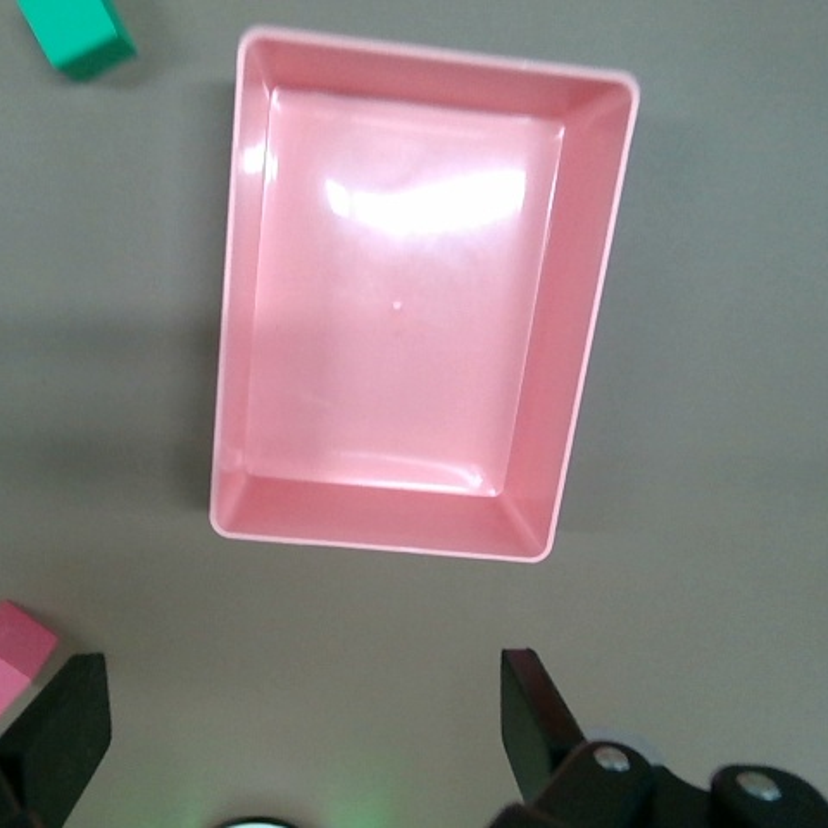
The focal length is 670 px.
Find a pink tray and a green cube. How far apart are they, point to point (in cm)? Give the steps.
Pink tray: at (423, 194), depth ≈ 49.9 cm
Green cube: at (81, 35), depth ≈ 42.3 cm
Offset in the image plane ≈ 24.0 cm
Depth offset = 49.9 − 42.3 = 7.6 cm
Total distance = √(offset in the image plane² + depth offset²) = √(24.0² + 7.6²) = 25.2 cm
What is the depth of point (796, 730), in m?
0.63
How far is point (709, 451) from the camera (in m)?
0.56
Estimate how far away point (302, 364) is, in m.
0.53
